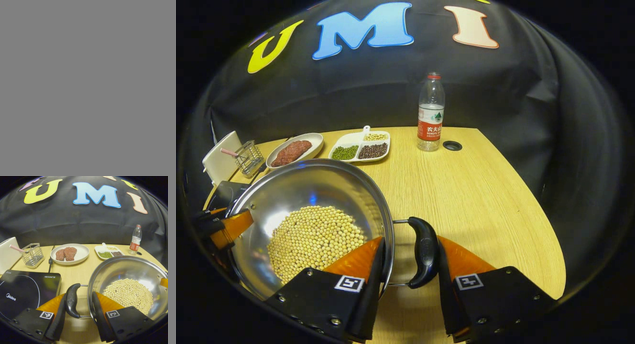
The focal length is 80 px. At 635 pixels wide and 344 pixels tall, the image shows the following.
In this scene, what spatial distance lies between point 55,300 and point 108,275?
0.556ft

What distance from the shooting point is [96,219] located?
453 mm

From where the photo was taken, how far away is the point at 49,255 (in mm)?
432

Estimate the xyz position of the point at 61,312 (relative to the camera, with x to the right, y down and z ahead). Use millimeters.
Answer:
(-29, 81, 74)

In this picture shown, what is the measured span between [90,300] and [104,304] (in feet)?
0.107

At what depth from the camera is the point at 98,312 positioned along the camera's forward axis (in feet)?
0.247

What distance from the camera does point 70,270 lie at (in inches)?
12.54

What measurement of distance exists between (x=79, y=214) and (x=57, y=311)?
56.6cm

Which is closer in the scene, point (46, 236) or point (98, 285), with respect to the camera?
point (98, 285)

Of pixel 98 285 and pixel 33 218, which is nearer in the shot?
pixel 98 285

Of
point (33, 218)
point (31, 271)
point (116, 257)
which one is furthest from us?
point (33, 218)

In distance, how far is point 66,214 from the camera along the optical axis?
41.8cm

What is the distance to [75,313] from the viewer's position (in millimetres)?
88

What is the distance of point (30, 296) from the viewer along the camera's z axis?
13.3 centimetres

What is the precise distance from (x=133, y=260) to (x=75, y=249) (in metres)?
0.331

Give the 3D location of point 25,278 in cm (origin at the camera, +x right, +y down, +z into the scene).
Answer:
(-19.3, 6.9, 18.2)

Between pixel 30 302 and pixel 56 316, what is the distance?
0.386 feet

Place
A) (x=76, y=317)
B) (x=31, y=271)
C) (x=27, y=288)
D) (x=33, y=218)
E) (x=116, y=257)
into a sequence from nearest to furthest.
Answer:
1. (x=76, y=317)
2. (x=27, y=288)
3. (x=116, y=257)
4. (x=31, y=271)
5. (x=33, y=218)

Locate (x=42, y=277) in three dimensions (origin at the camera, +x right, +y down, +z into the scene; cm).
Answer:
(-12.7, 6.3, 19.6)

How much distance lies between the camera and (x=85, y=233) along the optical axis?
0.516m

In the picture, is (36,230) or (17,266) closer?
(17,266)

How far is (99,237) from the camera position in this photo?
1.757ft

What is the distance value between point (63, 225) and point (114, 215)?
0.394 meters
